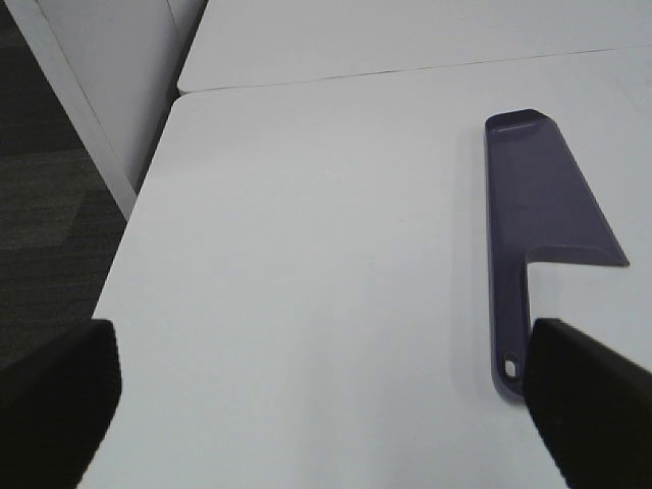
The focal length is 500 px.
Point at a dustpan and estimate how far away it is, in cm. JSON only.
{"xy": [546, 204], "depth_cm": 49.1}
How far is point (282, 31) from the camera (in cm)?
78.3
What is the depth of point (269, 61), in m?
0.728
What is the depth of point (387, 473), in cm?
34.5
